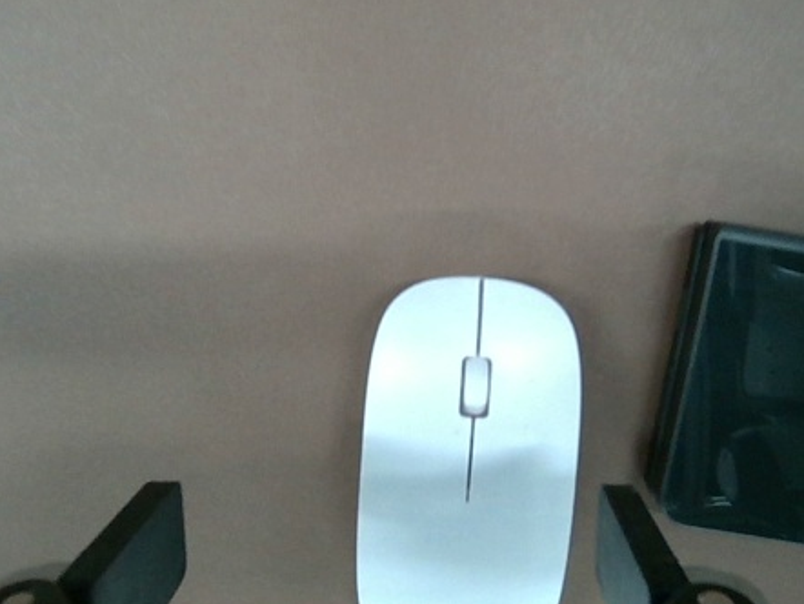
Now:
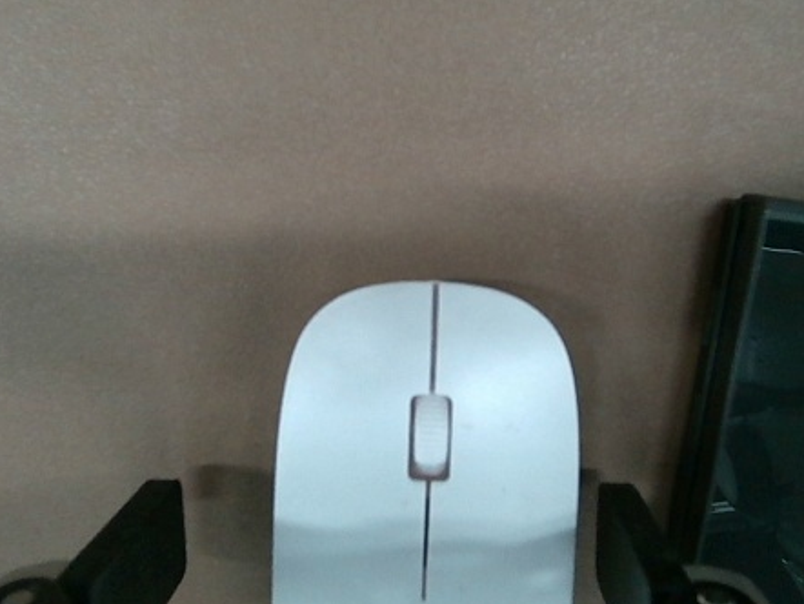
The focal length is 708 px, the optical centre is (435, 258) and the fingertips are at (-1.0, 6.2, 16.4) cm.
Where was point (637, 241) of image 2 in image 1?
[628, 252]
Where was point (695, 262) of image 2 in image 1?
[671, 271]
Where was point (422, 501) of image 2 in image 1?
[468, 431]
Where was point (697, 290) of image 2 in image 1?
[672, 291]
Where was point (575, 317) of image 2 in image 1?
[581, 307]
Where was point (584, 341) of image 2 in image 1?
[587, 325]
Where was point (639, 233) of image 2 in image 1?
[630, 247]
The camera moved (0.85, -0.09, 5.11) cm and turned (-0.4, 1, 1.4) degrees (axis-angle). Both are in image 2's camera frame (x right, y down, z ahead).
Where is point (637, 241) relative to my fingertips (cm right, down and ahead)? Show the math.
In image 1: (628, 252)
Lens distortion: small
Corrected for the turn = (628, 252) rotated by (0.4, -1, -1.4) degrees = (615, 243)
Disparity in x = 615 - 637 = -22 px
Pixels from centre = 615 - 435 = 180 px
Depth = (focal length · move right - pixels from centre · move ahead) / disparity = (708 · 0.85 - 180 · 5.11) / (-22) = (601.8 - 919.8) / (-22) = -318 / (-22) = 14.5 cm
Right of the camera = (x - centre x) · depth / focal length = (637 - 435) · 14.5 / 708 = 4.1 cm
Down from the camera = (y - centre y) · depth / focal length = (241 - 258) · 14.5 / 708 = -0.3 cm
Offset = (right, down, depth) - fingertips = (4.1, -0.3, 14.5) - (-1.0, 6.2, 16.4) = (5.1, -6.5, -1.9) cm
Is that point where the fingertips would close? no
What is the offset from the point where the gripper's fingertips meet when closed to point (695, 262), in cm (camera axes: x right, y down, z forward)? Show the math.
In image 1: (671, 271)
Lens distortion: small
Corrected for the turn = (671, 271) rotated by (0.4, -1, -1.4) degrees = (658, 260)
Disparity in x = 658 - 695 = -37 px
Pixels from centre = 658 - 435 = 223 px
Depth = (focal length · move right - pixels from centre · move ahead) / disparity = (708 · 0.85 - 223 · 5.11) / (-37) = (601.8 - 1139.53) / (-37) = -537.73 / (-37) = 14.5 cm
Right of the camera = (x - centre x) · depth / focal length = (695 - 435) · 14.5 / 708 = 5.3 cm
Down from the camera = (y - centre y) · depth / focal length = (262 - 258) · 14.5 / 708 = 0.1 cm
Offset = (right, down, depth) - fingertips = (5.3, 0.1, 14.5) - (-1.0, 6.2, 16.4) = (6.3, -6.1, -1.9) cm
Is that point where the fingertips would close? no
